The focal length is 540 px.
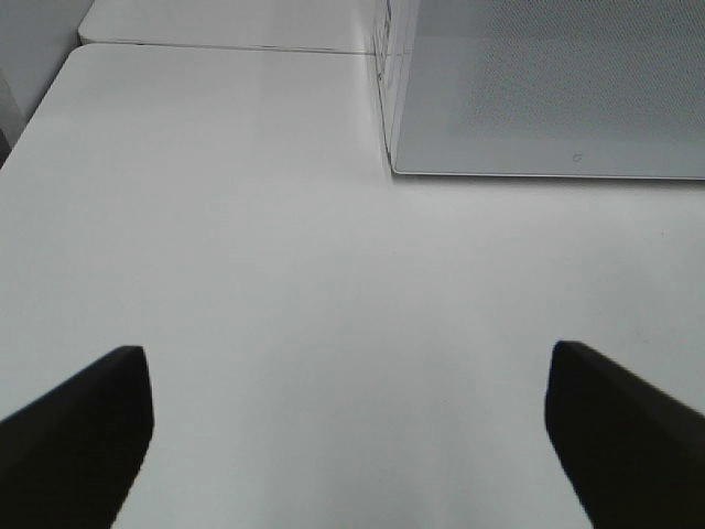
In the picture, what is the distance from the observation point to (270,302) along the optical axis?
16.67 inches

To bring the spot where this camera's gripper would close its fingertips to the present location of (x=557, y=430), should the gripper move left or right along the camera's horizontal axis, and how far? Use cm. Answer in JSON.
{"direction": "right", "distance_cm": 4.4}

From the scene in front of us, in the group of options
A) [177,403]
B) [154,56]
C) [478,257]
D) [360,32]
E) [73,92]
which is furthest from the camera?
[360,32]

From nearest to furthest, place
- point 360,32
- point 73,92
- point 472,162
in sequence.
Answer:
point 472,162
point 73,92
point 360,32

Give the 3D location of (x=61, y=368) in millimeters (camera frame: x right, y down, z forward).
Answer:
(-197, 87, 374)

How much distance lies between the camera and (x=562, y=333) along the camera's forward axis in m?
0.420

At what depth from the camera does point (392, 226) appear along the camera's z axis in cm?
48.8

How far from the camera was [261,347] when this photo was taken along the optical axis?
39.5cm

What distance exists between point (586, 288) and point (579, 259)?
0.032m

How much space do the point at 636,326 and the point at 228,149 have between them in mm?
399

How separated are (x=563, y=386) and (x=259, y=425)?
27.8 centimetres

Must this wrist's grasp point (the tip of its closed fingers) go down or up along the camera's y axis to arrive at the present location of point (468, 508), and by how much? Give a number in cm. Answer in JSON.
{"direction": "down", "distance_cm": 12.8}

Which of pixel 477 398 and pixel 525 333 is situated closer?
pixel 477 398

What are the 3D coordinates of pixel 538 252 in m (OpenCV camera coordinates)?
(0.164, 0.011, 0.476)

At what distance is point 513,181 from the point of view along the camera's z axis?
1.766 ft

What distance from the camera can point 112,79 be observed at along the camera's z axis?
62.1 centimetres

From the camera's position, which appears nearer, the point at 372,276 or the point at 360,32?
the point at 372,276

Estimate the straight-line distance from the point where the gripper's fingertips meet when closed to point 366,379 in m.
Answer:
0.270

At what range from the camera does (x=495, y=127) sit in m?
0.483

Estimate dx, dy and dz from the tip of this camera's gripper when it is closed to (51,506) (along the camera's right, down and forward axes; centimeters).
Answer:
(-4.5, 0.8, -3.9)

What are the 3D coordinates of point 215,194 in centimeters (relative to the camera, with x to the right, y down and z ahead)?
(-12.5, -4.3, 50.3)

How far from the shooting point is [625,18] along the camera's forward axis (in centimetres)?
41.4

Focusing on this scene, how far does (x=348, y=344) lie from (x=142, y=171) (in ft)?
0.886

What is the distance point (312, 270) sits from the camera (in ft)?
1.471

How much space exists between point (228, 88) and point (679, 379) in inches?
20.37

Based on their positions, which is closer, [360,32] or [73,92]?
[73,92]

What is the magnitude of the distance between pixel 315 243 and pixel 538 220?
20.7cm
